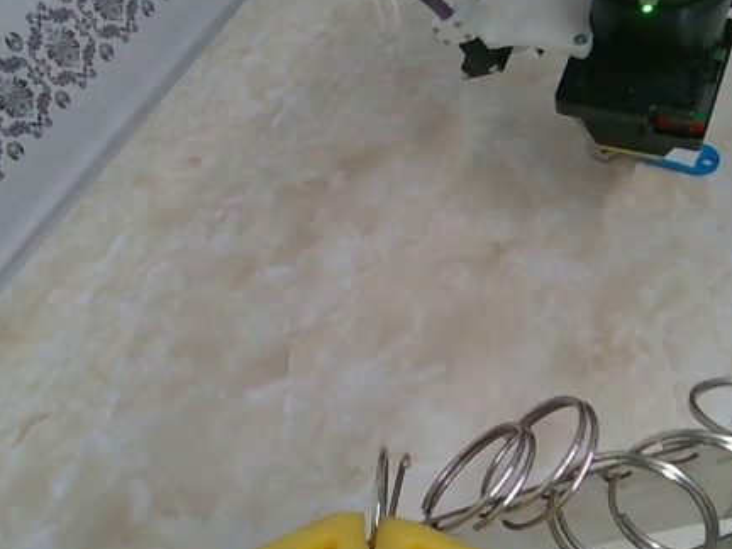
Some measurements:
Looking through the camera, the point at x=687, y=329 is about 13 in away.
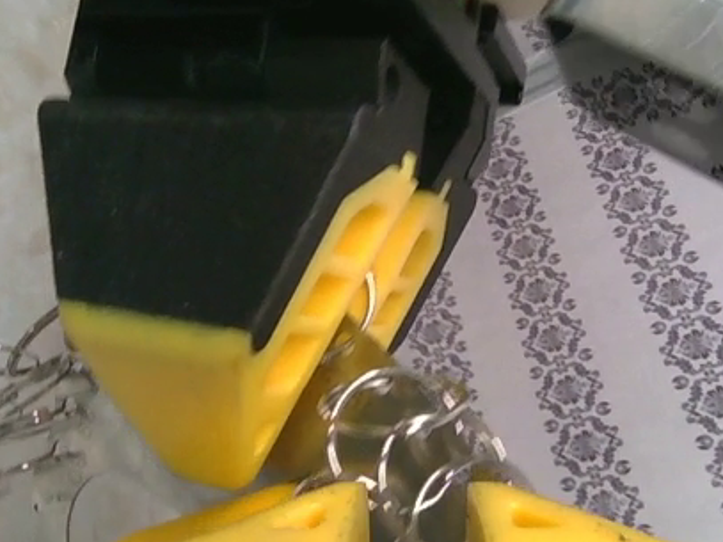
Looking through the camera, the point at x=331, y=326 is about 5 in away.
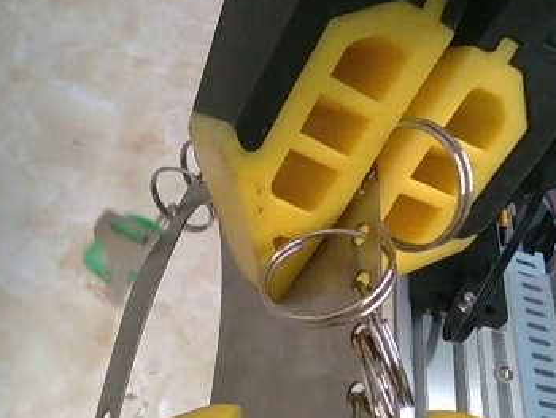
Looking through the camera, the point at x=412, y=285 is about 16 in away.
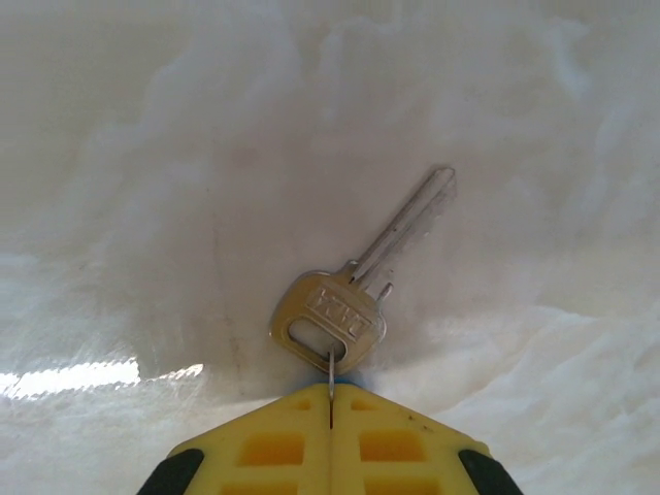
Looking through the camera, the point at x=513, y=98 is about 3 in away.
